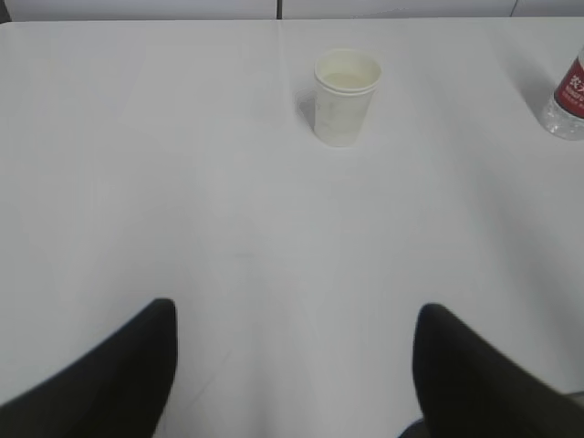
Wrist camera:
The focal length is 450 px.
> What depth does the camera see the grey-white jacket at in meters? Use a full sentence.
No grey-white jacket in view, so I can't say.
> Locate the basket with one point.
I don't see the basket anywhere in the frame.
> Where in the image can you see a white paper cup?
(347,96)
